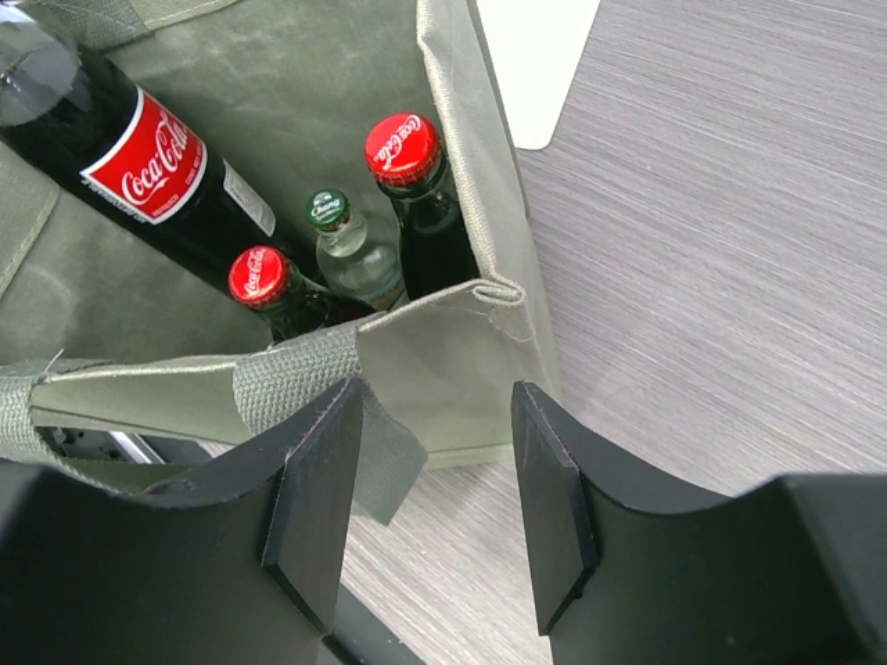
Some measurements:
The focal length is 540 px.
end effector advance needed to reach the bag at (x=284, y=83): 0.21 m
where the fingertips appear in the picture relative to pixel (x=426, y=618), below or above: above
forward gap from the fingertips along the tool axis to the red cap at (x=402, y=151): 0.09 m
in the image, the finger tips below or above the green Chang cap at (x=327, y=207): below
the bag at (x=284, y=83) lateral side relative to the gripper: left
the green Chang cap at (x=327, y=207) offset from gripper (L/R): left: 0.07 m
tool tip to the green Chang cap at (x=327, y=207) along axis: 0.19 m
